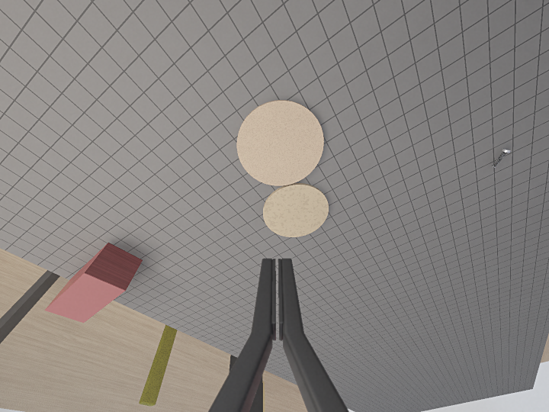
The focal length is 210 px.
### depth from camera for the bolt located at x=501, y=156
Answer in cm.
About 24.7 centimetres

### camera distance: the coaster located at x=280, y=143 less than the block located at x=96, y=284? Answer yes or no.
Yes

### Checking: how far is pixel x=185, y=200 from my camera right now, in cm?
About 26.2 centimetres

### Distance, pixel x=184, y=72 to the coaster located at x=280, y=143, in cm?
About 10.5 centimetres

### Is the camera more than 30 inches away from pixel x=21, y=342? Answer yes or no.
Yes

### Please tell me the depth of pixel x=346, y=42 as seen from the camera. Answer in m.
About 0.180 metres

